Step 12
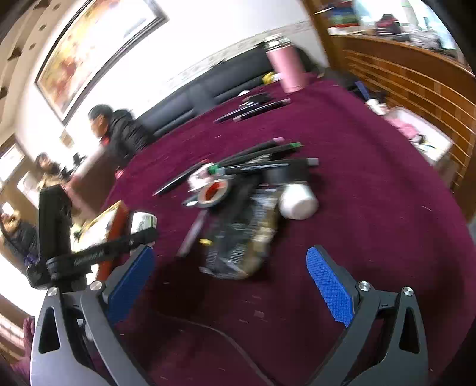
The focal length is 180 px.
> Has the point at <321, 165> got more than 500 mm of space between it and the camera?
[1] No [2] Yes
[1]
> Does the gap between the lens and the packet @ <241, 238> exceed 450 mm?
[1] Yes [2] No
[2]
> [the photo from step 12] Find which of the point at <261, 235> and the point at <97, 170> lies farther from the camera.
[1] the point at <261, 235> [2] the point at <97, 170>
[2]
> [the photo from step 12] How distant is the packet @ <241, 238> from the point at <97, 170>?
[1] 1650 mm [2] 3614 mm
[1]
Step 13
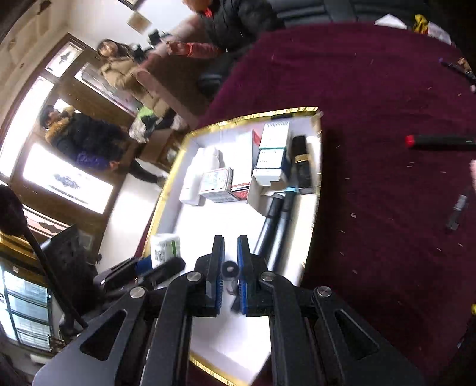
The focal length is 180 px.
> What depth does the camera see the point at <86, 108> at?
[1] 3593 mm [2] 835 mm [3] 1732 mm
[3]
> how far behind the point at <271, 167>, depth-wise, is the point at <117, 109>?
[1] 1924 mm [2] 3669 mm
[1]
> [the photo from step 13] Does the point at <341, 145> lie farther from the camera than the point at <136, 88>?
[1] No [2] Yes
[1]
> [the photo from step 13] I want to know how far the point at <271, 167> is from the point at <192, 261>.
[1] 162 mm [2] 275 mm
[1]
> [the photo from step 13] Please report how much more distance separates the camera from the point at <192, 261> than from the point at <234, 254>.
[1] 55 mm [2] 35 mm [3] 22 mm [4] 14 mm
[2]
